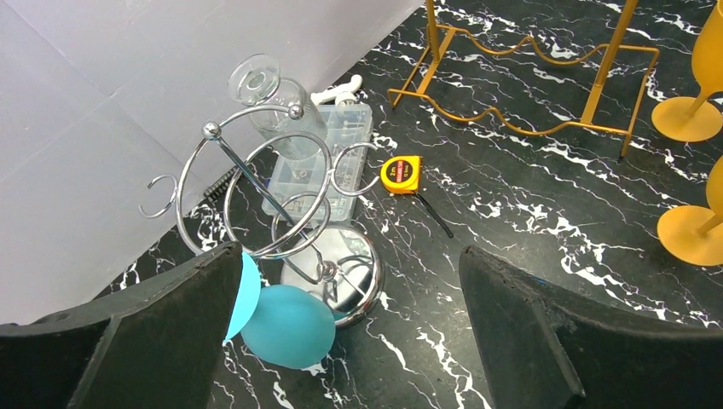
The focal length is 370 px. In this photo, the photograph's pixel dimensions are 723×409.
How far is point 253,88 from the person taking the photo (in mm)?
347

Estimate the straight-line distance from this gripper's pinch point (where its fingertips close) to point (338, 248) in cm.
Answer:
36.9

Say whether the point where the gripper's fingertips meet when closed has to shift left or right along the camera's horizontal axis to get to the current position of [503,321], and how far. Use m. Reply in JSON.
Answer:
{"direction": "right", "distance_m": 0.046}

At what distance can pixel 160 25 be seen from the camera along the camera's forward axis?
0.459 m

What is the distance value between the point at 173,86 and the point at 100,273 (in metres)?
0.339

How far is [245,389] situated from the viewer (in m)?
0.479

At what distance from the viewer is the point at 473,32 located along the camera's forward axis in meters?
0.658

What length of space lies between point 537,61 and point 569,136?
0.509 feet

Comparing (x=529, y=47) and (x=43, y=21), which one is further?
(x=529, y=47)

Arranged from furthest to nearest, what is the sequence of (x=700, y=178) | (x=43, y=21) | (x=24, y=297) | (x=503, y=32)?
(x=503, y=32), (x=24, y=297), (x=700, y=178), (x=43, y=21)

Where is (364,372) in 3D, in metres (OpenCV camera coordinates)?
(0.012, 0.202, 0.451)

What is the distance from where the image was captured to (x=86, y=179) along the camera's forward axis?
0.503 m

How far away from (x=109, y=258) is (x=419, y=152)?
1.742 ft

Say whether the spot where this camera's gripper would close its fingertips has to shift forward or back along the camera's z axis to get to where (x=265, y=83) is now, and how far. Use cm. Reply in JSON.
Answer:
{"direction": "forward", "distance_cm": 19.5}

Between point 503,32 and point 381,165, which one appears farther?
point 503,32

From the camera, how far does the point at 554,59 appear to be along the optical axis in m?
0.587

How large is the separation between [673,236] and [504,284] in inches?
18.09

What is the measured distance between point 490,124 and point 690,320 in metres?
0.338

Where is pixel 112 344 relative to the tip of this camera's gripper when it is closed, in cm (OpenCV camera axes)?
(-4.5, 0.9, -7.9)

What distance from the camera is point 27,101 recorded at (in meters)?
0.414

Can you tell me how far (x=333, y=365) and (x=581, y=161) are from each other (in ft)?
1.403

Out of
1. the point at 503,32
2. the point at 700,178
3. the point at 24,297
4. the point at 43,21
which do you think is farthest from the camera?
the point at 503,32

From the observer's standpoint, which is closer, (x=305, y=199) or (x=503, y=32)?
(x=305, y=199)

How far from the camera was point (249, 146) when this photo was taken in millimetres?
653

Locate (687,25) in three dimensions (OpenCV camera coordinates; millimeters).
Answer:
(503, -276, 551)

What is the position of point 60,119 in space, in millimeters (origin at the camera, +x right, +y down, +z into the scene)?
(-359, -108, 444)

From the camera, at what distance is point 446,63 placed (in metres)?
0.643
